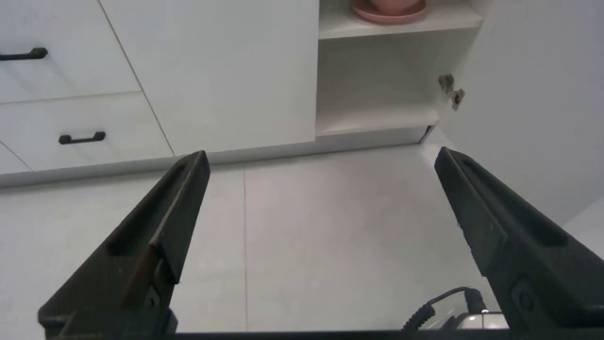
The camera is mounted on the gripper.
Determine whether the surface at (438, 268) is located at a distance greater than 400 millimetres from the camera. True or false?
True.
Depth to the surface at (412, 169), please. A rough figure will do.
I'd estimate 936 millimetres.
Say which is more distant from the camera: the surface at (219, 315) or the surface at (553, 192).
That's the surface at (219, 315).
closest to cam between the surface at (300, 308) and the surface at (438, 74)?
Going with the surface at (300, 308).
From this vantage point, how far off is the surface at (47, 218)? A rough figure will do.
Around 819 millimetres.
